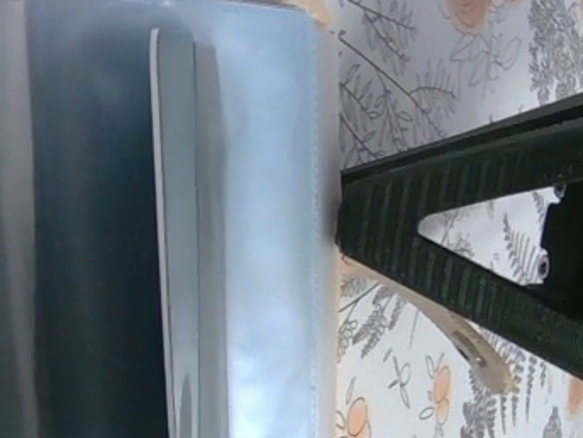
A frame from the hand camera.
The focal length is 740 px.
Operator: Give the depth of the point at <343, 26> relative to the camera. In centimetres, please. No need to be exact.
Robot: 17 centimetres
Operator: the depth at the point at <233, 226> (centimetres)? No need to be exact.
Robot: 13 centimetres
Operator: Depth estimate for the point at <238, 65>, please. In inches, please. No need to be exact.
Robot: 5 inches
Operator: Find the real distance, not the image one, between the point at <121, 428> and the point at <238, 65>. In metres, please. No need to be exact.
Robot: 0.06 metres
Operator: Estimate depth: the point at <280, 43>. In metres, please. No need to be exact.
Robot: 0.14 metres
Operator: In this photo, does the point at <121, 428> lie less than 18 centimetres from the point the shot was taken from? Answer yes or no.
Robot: yes
